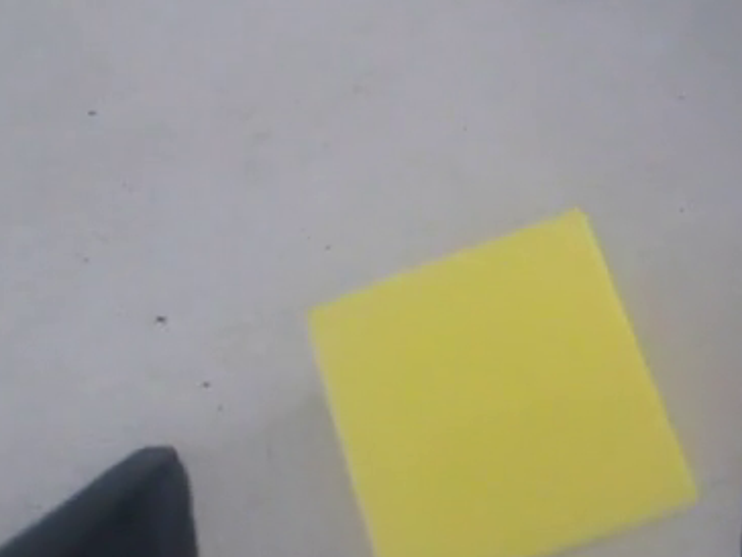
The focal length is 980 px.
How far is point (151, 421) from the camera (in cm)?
26.8
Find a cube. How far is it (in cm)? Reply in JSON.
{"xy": [496, 400], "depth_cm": 18.7}
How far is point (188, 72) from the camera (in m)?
0.298
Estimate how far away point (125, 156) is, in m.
0.293
